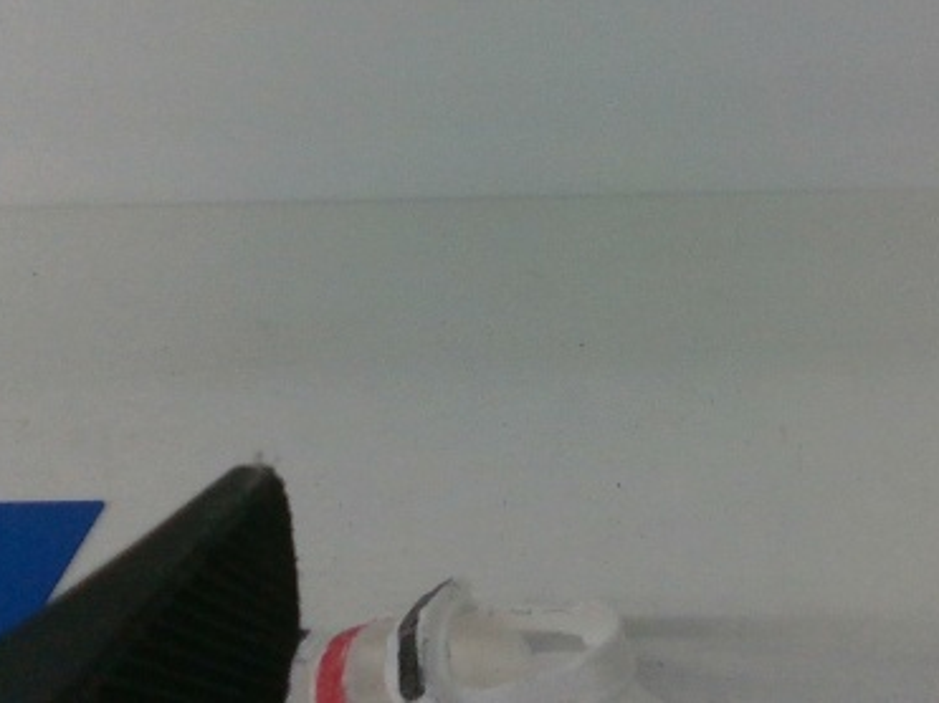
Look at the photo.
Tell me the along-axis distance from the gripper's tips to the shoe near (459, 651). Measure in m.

0.121

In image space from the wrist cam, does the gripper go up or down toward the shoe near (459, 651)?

down

